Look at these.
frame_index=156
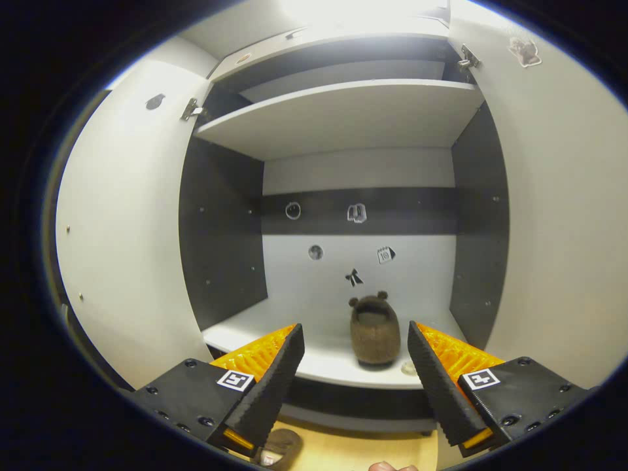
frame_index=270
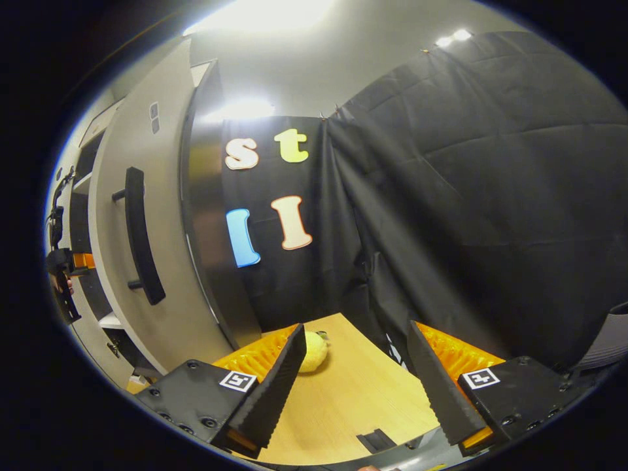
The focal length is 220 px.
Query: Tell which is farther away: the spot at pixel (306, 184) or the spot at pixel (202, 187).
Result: the spot at pixel (306, 184)
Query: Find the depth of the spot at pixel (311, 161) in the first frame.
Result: 0.518 meters
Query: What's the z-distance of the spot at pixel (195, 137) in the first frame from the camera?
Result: 0.318 meters
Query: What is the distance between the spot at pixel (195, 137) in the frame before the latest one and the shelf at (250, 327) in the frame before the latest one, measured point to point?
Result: 0.450 meters
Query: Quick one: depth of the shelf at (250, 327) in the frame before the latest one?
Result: 0.393 meters
